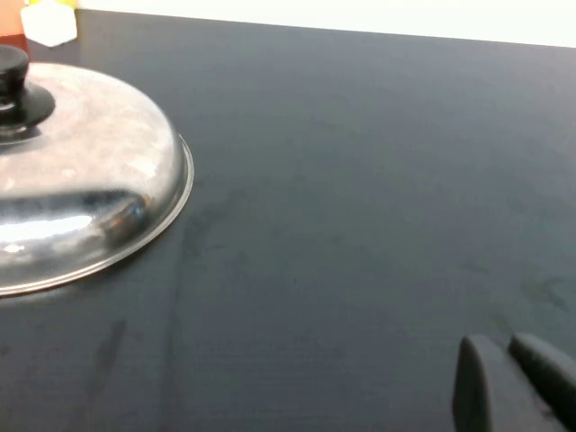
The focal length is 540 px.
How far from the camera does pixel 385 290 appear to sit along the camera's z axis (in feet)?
1.046

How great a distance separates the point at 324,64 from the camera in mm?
544

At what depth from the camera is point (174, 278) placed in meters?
0.309

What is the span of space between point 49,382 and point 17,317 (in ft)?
0.148

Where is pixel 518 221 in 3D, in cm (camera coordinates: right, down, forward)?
(16.0, -0.4, 37.9)

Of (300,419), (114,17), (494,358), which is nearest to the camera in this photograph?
(494,358)

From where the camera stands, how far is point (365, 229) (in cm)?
35.8

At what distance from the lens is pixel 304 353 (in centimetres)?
28.1

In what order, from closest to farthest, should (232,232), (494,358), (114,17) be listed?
1. (494,358)
2. (232,232)
3. (114,17)

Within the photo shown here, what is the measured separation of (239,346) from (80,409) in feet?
0.259

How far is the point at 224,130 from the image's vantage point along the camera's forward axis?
43.2cm

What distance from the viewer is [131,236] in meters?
0.316

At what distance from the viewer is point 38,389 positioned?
25.0cm

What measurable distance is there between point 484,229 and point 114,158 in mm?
243

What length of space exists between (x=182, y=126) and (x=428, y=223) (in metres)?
0.203

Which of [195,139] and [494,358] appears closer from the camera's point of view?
[494,358]

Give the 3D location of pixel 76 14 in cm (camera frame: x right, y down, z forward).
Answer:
(-21.7, -22.0, 56.9)

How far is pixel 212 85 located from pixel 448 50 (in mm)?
273

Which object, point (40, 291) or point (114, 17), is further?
point (114, 17)

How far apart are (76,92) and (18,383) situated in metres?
0.201

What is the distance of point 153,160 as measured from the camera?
34.4 centimetres

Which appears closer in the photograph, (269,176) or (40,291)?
(40,291)

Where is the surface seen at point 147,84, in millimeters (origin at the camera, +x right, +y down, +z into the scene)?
(-120, -124, 475)
